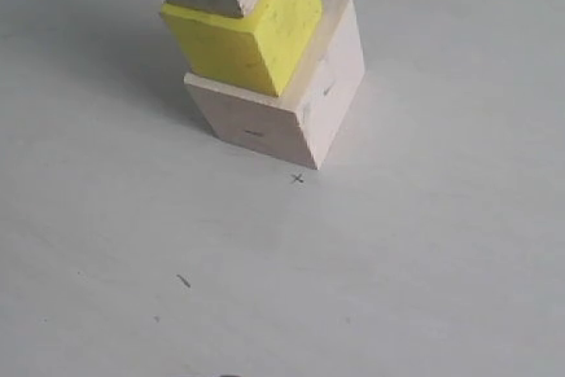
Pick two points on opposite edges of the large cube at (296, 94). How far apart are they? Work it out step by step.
Real size: about 10.9 cm
Opposite edges: (221, 138), (361, 57)
Apparent size = sqrt((361 - 221)^2 + (138 - 57)^2) = 162 px
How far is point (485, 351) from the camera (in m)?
0.367
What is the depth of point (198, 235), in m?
0.457
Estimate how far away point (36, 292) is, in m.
0.492
